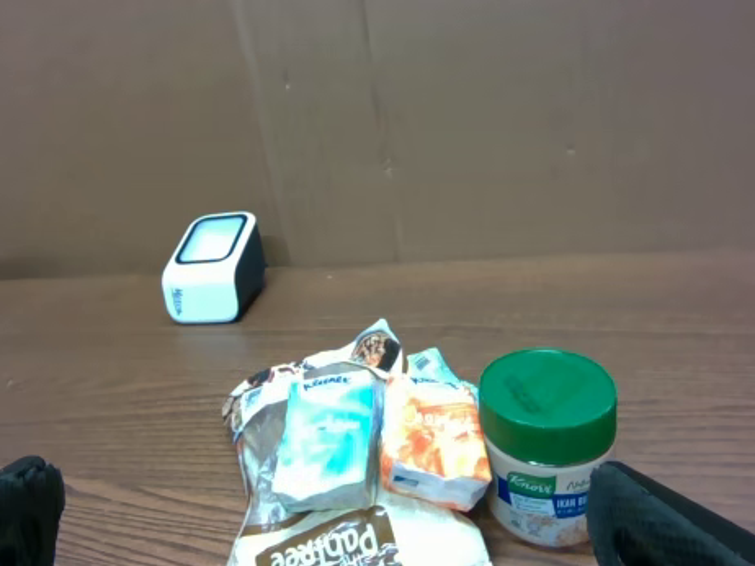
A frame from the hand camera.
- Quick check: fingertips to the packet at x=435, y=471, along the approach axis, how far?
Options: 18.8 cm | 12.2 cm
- 12.2 cm
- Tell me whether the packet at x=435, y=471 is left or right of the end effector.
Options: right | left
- right
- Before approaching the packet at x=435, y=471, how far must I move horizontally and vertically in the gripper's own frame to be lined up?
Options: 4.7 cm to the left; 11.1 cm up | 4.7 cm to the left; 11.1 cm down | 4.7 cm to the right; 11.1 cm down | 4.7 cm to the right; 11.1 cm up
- 4.7 cm to the right; 11.1 cm down
